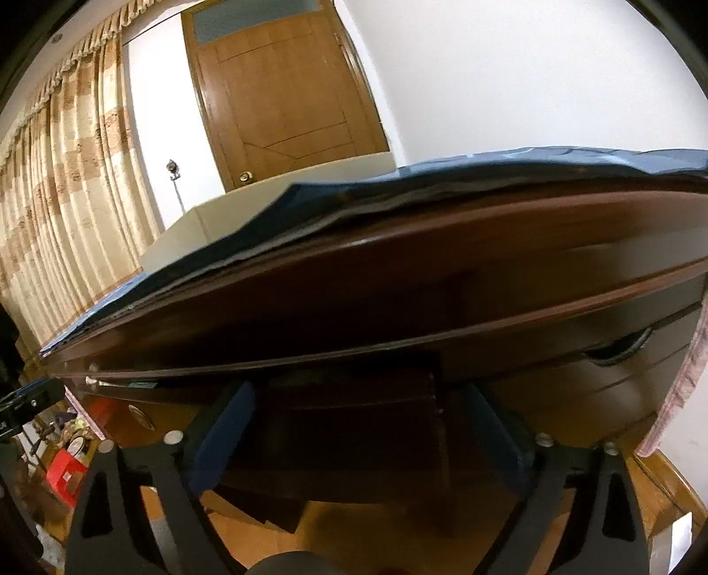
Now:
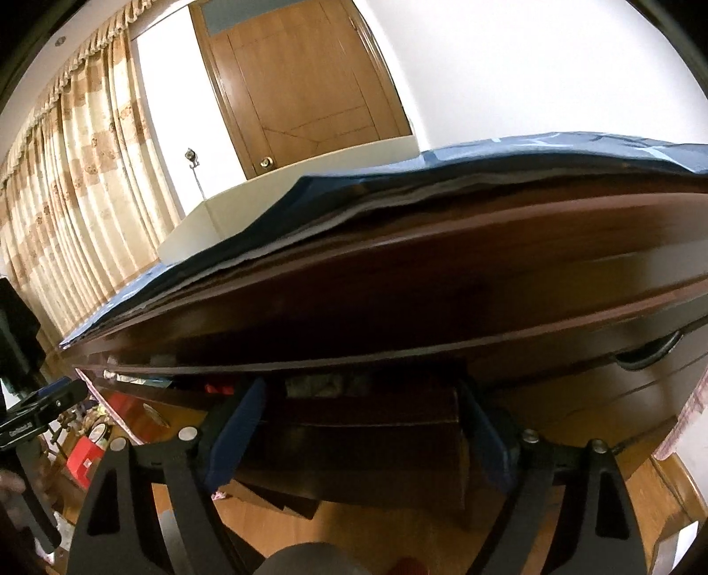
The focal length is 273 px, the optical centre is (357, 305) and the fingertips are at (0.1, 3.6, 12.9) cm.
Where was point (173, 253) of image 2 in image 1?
[157, 260]
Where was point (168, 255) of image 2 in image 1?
[152, 263]
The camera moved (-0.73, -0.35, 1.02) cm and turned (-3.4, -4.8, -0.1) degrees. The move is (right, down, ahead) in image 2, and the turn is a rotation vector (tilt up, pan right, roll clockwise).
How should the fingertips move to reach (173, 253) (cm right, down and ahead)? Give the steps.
Match in image 1: (157, 260)
Lens distortion: too large to triangulate
Estimated depth ~ 24.9 cm
Right of the camera ~ -20.5 cm
Down from the camera ~ -5.8 cm
From the fingertips = (right, down, depth) - fingertips = (-20.5, -5.8, 24.9) - (0.1, 3.6, 12.9) = (-20.6, -9.4, 12.0) cm
Between the fingers? no
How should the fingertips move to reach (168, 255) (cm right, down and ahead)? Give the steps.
Match in image 1: (152, 263)
Lens distortion: too large to triangulate
Estimated depth ~ 25.2 cm
Right of the camera ~ -21.4 cm
Down from the camera ~ -5.7 cm
From the fingertips = (right, down, depth) - fingertips = (-21.4, -5.7, 25.2) - (0.1, 3.6, 12.9) = (-21.5, -9.3, 12.3) cm
Between the fingers? no
